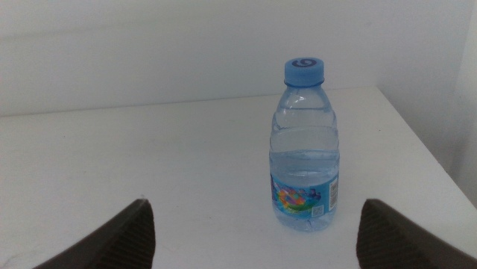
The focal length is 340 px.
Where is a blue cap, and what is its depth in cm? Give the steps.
Pixel: (304, 73)
Opposite edges: (285, 72), (323, 72)
Apparent size = 323 - 285 = 38 px
True size ≈ 2.9 cm
Distance from the camera = focal length × true size / apparent size = 340 × 2.9 / 38 = 25.9 cm
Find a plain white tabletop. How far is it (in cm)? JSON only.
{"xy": [149, 164], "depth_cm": 46.5}
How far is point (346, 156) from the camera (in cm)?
43.8
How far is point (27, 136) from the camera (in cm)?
56.9
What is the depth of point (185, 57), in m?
0.607
